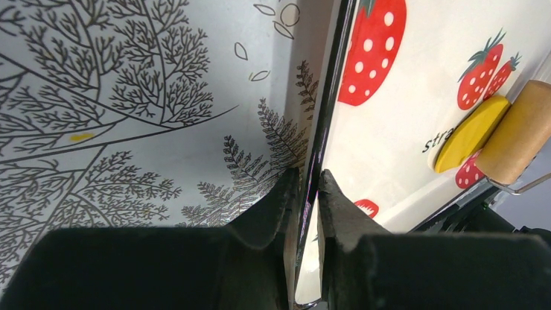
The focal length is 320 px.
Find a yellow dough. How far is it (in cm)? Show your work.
Position in the image: (470, 136)
Opposite edges: (442, 171), (502, 96)
Apparent size = sqrt((502 - 442)^2 + (171 - 96)^2) = 96 px
Actual size ≈ 8.0 cm
Depth = focal length * actual size / apparent size = 320 * 8.0 / 96 = 26.7 cm
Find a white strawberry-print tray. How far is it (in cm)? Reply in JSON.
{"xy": [476, 22], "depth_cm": 17.4}
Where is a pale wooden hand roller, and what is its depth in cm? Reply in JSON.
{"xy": [540, 109], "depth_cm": 26.5}
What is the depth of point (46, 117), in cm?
7.4
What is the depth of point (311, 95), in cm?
12.7
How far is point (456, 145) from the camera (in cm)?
26.3
